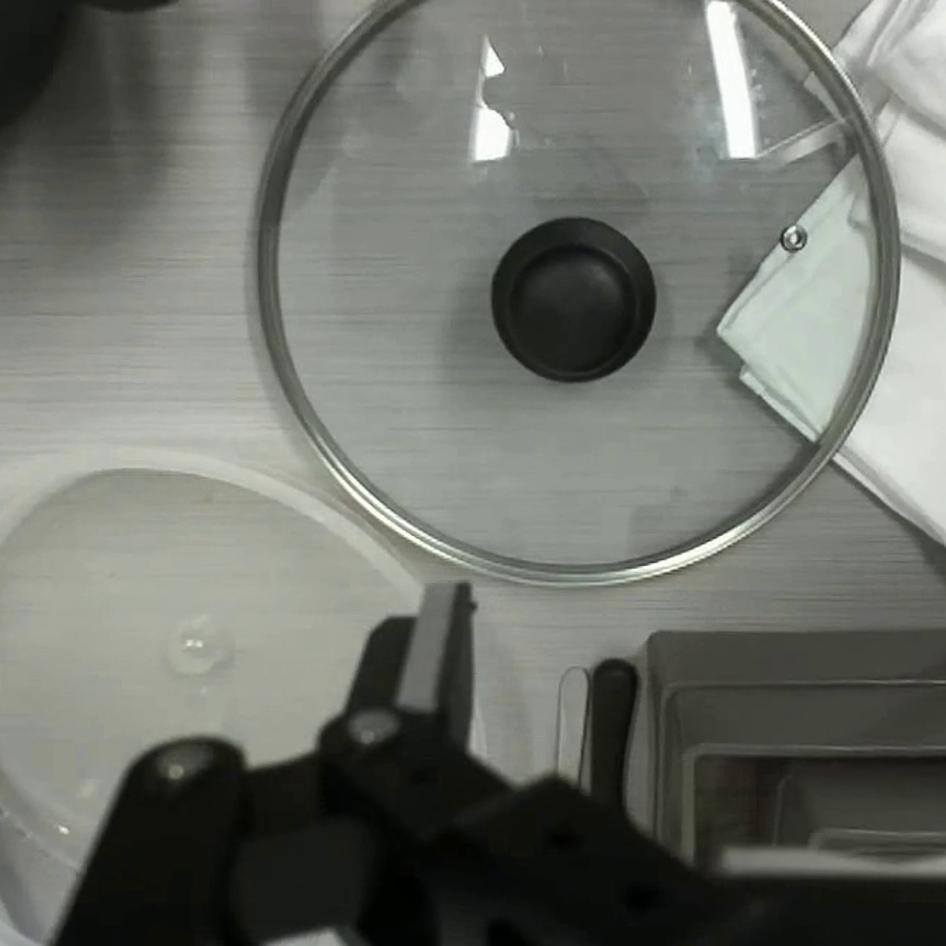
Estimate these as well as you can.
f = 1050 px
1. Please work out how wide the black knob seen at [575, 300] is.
About 5.9 centimeters
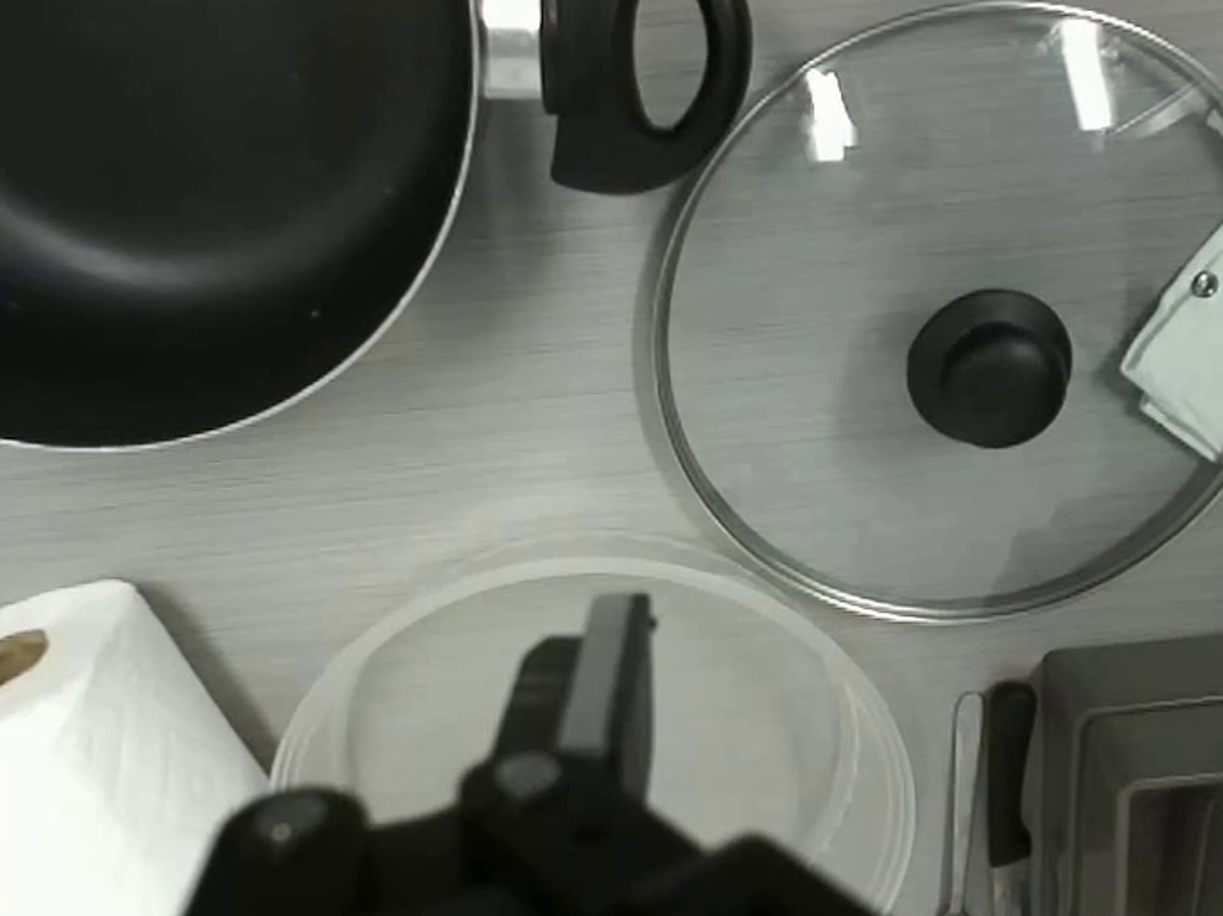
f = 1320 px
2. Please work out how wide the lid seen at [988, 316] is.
About 24.9 centimeters
